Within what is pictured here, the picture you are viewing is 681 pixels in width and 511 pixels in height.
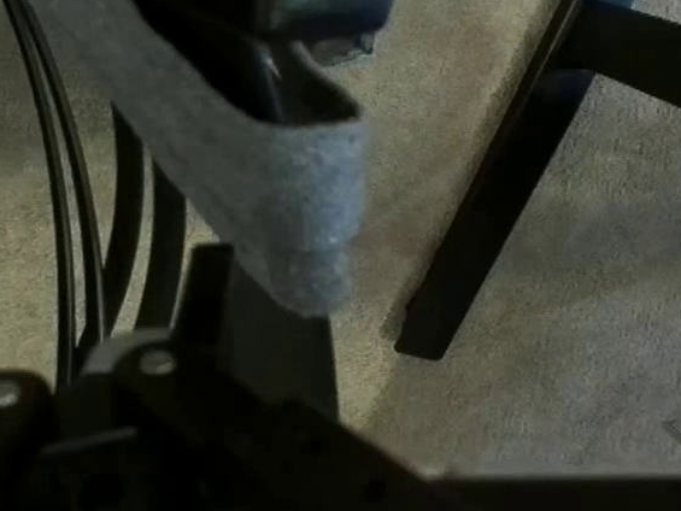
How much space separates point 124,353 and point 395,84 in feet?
3.66

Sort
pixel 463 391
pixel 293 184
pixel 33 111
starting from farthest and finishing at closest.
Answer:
pixel 463 391 → pixel 33 111 → pixel 293 184

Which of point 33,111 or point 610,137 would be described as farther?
point 610,137

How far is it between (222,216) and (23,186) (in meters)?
1.02

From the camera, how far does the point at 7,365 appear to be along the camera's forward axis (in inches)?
48.46

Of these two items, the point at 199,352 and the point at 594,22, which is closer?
the point at 199,352

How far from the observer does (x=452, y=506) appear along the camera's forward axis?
3.27 inches

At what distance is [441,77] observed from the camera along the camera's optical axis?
4.000 feet

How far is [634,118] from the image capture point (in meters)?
1.35

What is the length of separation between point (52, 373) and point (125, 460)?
1212mm

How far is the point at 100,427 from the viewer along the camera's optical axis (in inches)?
4.52

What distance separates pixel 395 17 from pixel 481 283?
40.2 cm

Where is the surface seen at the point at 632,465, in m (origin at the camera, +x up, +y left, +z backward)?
(-0.385, -0.536, -1.675)

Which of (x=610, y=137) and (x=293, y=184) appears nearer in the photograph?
(x=293, y=184)

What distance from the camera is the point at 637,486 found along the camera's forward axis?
98mm

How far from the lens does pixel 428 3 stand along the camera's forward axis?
1.17 metres

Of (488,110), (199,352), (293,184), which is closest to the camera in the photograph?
(199,352)

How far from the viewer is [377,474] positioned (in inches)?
3.56

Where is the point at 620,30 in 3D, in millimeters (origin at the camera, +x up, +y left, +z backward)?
(269, -333, -1049)

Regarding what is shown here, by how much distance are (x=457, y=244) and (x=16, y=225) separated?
1.982 ft

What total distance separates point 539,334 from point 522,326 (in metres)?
0.04

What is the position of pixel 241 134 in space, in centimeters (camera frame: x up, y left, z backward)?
(2.3, 1.9, -16.5)

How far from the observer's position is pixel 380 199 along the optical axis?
49.83 inches
